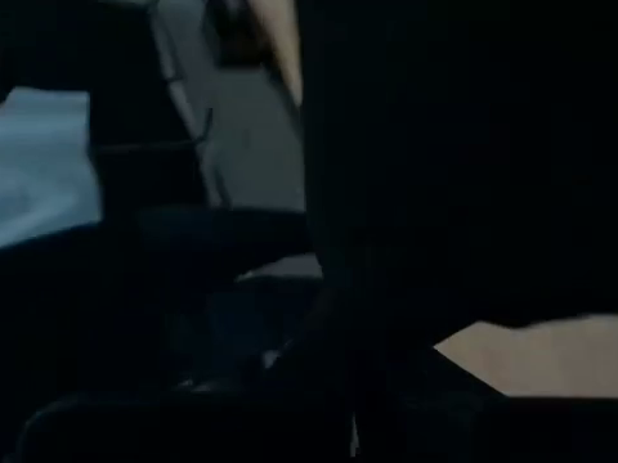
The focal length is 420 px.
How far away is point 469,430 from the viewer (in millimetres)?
42

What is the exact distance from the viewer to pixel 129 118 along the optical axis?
2.359 meters

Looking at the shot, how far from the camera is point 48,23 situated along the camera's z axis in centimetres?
230.0

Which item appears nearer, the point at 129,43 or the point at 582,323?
the point at 582,323

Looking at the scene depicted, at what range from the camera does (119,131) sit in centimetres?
229.1

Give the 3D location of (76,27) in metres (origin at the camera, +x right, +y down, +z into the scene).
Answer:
(-1.343, -1.179, 2.384)

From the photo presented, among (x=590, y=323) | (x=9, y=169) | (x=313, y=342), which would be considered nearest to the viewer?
(x=313, y=342)

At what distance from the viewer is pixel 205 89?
2.292 m

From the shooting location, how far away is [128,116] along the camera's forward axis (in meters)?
2.358

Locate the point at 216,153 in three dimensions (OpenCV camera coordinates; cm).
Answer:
(-51.3, -43.3, 232.4)

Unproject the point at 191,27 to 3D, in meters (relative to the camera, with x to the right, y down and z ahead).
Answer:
(-0.649, -1.122, 2.286)

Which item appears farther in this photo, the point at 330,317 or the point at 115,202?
the point at 115,202

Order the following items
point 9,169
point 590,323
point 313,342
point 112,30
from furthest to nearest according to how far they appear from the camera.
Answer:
point 112,30
point 9,169
point 590,323
point 313,342

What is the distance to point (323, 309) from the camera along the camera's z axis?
0.097 meters

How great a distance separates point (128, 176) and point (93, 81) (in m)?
0.610

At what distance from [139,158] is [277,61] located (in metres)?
2.130

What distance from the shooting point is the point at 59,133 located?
2050 mm

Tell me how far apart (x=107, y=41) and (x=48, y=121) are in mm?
727

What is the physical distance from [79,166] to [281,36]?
200.9cm

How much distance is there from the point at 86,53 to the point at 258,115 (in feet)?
4.075

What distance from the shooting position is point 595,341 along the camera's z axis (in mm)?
214

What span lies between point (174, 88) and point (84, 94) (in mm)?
540

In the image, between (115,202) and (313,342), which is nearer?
(313,342)
